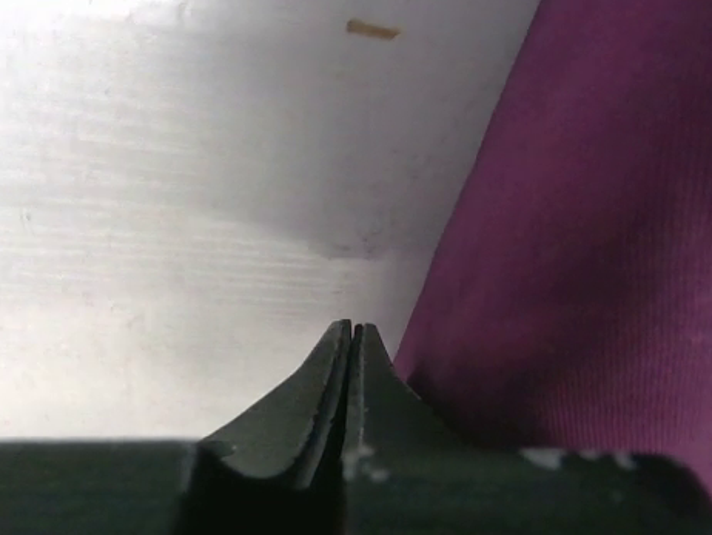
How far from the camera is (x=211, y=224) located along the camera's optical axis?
14.8 cm

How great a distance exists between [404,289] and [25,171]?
9.7cm

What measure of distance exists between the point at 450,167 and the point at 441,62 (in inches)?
1.04

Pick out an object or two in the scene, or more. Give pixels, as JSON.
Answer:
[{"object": "purple cloth", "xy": [692, 196]}]

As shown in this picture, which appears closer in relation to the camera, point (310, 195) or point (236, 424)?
point (236, 424)

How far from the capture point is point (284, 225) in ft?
0.492

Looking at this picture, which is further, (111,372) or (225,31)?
(111,372)

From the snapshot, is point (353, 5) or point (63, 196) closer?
point (353, 5)

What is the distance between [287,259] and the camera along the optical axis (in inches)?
6.25

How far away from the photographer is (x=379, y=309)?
0.176m

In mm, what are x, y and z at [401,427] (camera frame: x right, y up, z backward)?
(6, -22, -83)

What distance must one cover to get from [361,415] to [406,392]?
1.3cm

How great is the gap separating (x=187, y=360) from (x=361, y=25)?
0.379 ft

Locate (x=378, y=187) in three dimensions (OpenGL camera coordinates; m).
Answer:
(0.005, 0.019, -0.143)

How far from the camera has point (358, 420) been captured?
87 millimetres

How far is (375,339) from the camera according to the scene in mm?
128

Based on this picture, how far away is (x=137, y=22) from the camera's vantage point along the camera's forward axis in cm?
11.0

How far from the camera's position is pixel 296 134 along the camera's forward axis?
0.130 metres
